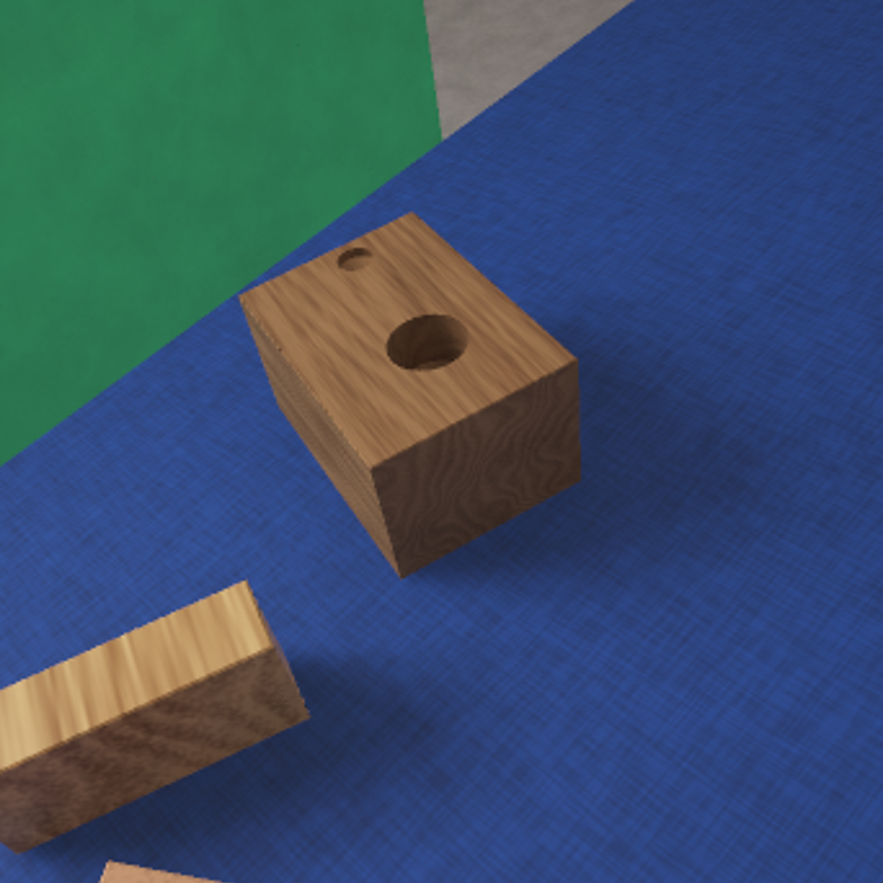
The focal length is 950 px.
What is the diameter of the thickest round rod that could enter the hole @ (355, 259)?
0.015 metres.
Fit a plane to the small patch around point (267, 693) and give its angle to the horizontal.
90 deg.
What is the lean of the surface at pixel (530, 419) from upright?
0 deg.
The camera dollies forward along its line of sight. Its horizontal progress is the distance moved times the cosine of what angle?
46 deg.
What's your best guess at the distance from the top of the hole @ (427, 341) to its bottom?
0.023 metres.
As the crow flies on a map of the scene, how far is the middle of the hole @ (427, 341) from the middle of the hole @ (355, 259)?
0.062 metres.
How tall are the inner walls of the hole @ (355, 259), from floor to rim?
0.004 metres.
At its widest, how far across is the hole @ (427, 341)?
0.030 metres.
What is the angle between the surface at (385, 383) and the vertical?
90 deg.
